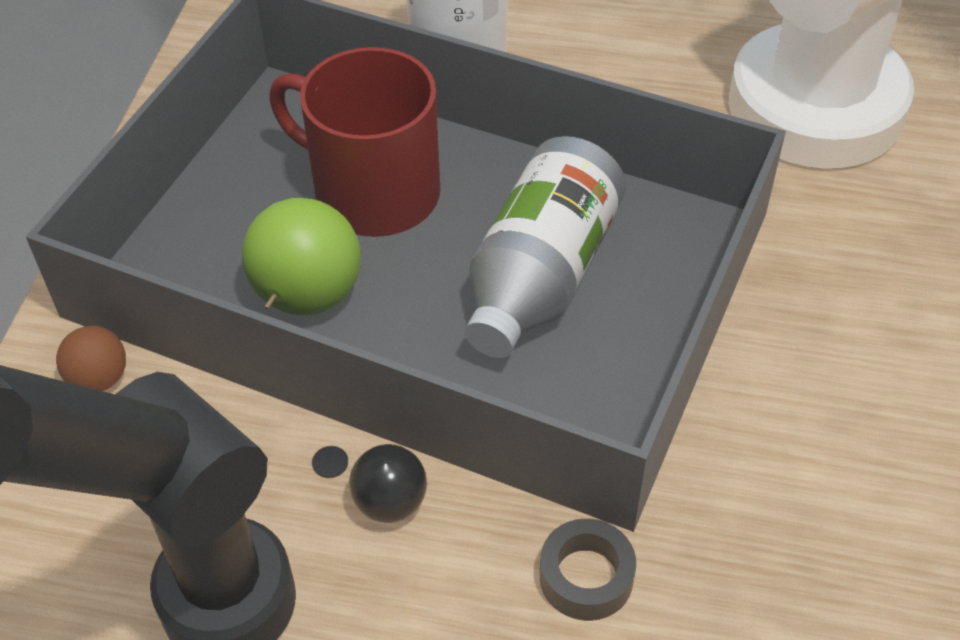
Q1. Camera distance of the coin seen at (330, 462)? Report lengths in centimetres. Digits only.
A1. 74.1

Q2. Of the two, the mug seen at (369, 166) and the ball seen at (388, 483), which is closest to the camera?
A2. ball

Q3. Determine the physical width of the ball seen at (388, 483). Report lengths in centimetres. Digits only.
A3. 4.1

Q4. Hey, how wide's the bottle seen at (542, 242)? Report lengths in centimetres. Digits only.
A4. 6.2

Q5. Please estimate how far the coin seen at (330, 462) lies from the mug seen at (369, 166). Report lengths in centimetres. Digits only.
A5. 18.5

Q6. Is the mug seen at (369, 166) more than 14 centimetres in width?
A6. nope

